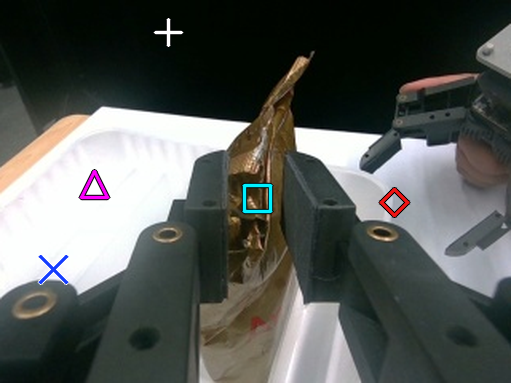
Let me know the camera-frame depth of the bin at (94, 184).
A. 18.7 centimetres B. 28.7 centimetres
B
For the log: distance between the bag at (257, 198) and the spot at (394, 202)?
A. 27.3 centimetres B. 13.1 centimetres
A
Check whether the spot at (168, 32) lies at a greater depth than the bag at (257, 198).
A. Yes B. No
A
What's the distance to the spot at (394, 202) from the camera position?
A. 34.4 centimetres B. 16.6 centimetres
A
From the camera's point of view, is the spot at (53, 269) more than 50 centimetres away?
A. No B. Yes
A
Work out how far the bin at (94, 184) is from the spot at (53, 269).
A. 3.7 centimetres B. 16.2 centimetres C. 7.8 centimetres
C
